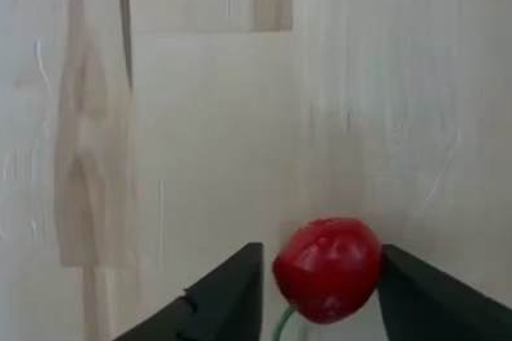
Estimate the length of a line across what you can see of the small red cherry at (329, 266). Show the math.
True size: about 2.6 cm
Edge pixels: (293, 304), (368, 228)
Size in the image = sqrt((368 - 293)^2 + (304 - 228)^2) = 107 px
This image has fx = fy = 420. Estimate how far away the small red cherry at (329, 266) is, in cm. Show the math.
Distance from the camera = focal length * true size / size in the image = 420 * 2.6 / 107 = 10.2 cm
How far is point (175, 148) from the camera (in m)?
0.11
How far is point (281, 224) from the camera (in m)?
0.11
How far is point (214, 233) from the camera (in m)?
0.12
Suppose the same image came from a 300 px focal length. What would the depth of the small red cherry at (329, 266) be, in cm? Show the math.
Distance from the camera = focal length * true size / size in the image = 300 * 2.6 / 107 = 7.3 cm
